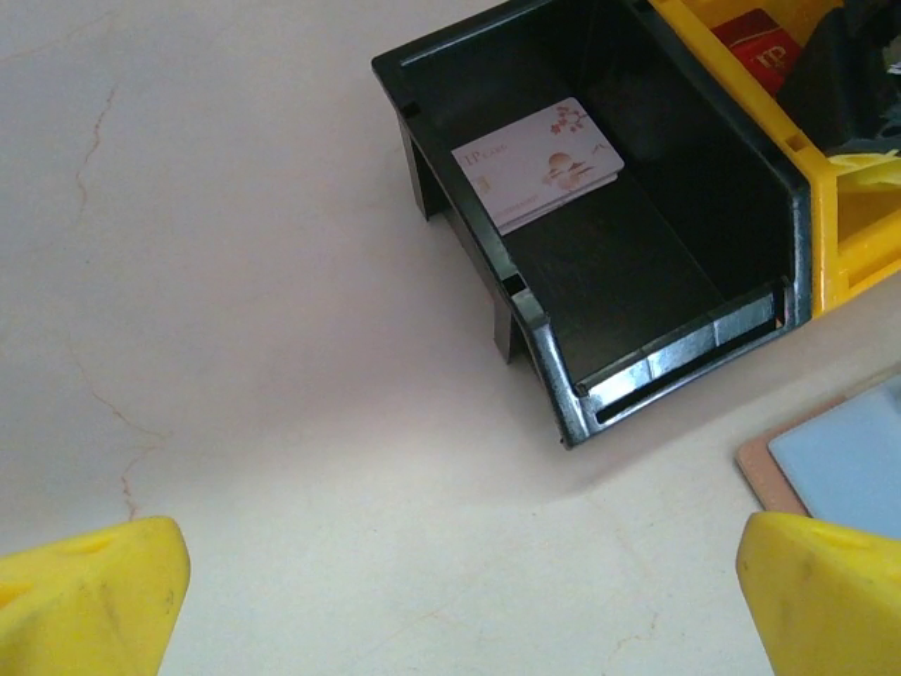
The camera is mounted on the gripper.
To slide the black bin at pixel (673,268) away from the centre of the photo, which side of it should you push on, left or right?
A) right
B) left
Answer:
B
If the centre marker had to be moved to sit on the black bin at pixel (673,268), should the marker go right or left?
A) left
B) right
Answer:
B
